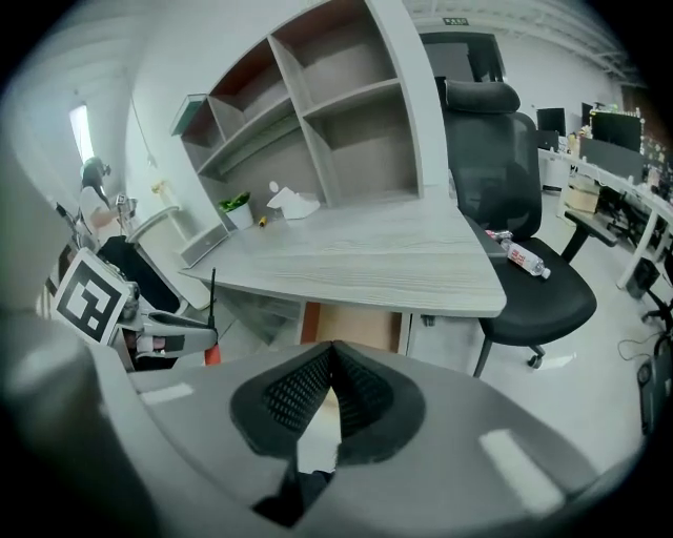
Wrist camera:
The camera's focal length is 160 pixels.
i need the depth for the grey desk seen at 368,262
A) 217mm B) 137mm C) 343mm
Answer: A)
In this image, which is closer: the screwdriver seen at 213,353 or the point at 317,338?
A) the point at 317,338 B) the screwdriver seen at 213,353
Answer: B)
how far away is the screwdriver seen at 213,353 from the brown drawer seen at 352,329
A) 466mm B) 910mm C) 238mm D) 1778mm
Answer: C)
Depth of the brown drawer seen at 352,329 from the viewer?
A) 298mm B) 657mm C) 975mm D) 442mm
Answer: A)
